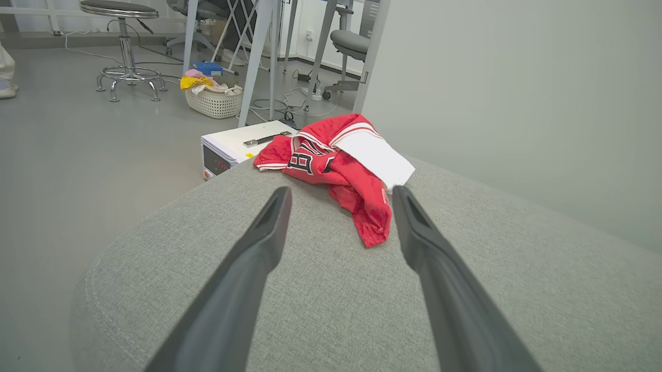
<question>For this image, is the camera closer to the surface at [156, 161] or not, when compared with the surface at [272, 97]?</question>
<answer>Yep.</answer>
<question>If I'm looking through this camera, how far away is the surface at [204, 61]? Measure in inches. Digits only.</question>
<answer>86.2</answer>
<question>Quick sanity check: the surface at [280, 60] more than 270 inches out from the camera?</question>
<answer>Nope.</answer>
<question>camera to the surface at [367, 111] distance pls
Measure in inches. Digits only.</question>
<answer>31.0</answer>
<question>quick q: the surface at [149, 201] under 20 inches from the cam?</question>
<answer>Nope.</answer>
